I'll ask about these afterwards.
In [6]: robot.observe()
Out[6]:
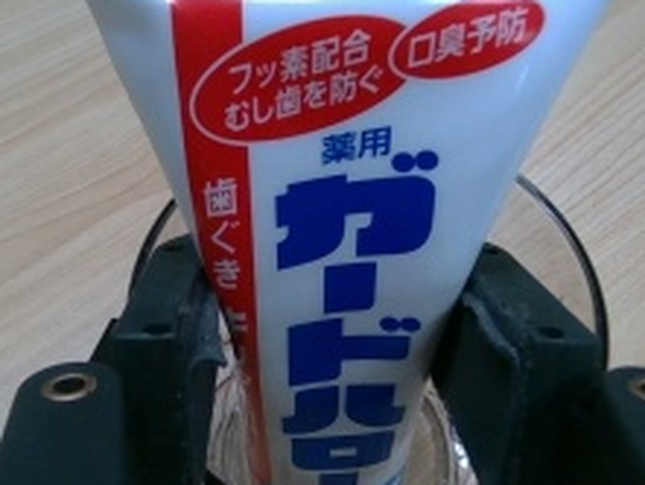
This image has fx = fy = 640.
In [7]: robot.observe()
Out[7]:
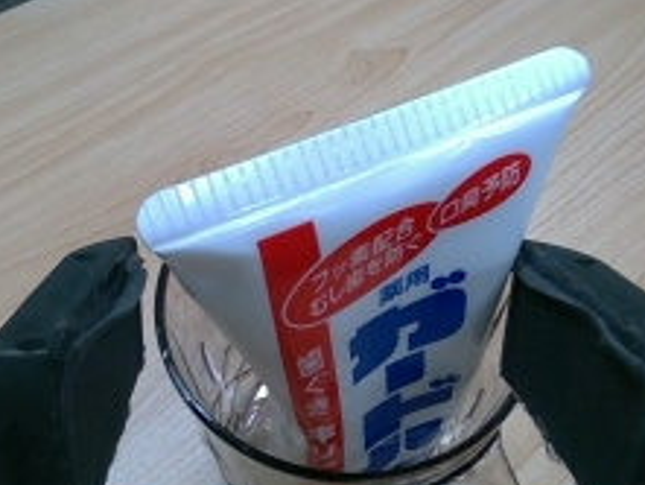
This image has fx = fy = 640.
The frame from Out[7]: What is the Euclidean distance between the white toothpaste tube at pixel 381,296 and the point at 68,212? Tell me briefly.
Estimated: 224 millimetres.

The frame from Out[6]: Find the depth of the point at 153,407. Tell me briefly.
Maybe 74 millimetres.

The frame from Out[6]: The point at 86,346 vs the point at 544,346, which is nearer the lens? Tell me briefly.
The point at 544,346, by the look of it.

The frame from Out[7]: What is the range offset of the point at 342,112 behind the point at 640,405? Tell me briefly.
That's about 232 millimetres.

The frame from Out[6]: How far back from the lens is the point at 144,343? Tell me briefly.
The camera is 72 millimetres from the point at 144,343.

